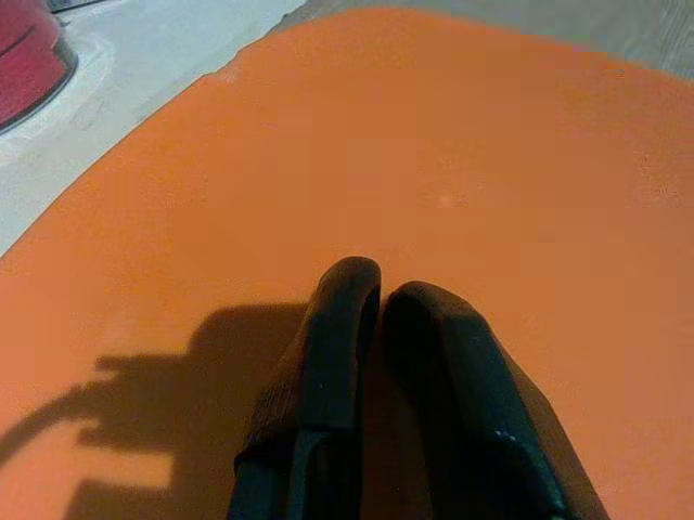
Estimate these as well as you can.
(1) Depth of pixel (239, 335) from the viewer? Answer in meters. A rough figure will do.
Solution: 0.11 meters
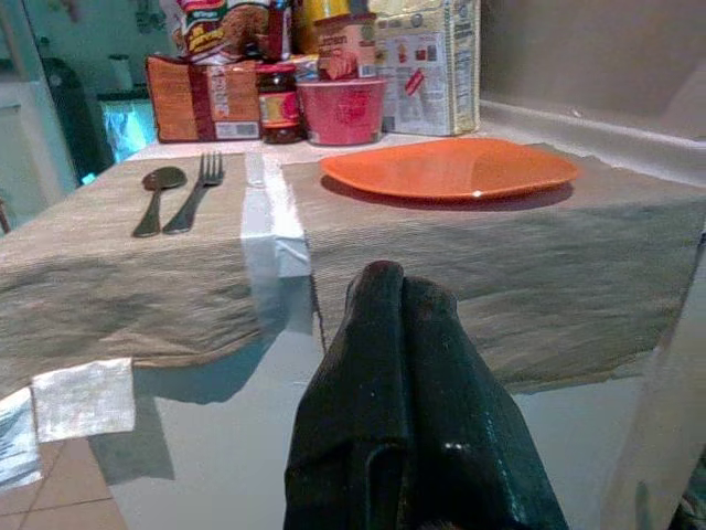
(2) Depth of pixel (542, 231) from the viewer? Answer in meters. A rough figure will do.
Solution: 0.35 meters
